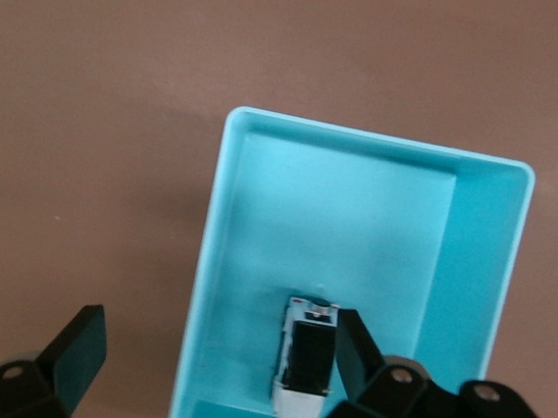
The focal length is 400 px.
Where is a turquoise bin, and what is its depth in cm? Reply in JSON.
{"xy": [398, 229], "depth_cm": 40.6}
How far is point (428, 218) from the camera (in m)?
0.405
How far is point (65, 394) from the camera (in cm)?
11.8
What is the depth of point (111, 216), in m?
0.416
